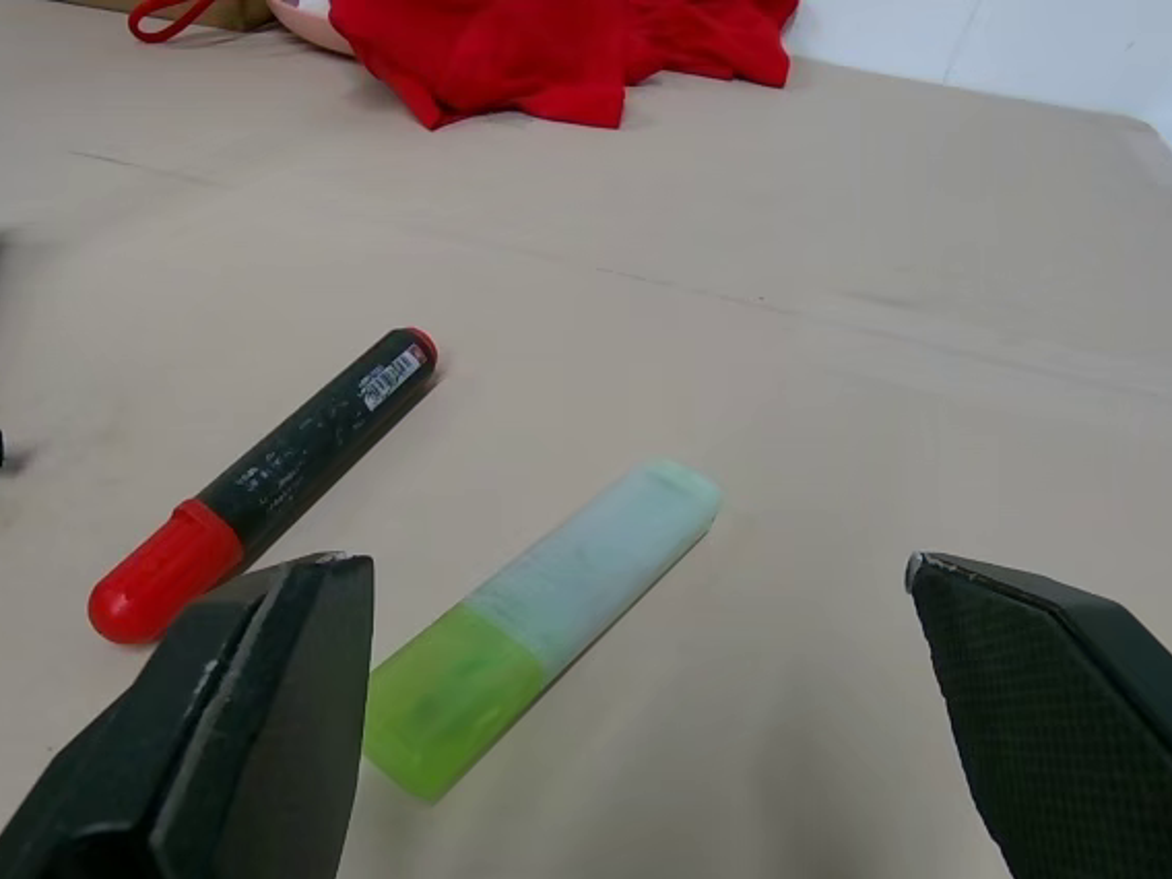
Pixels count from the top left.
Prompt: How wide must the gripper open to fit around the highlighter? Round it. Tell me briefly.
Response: Probably around 3 cm.

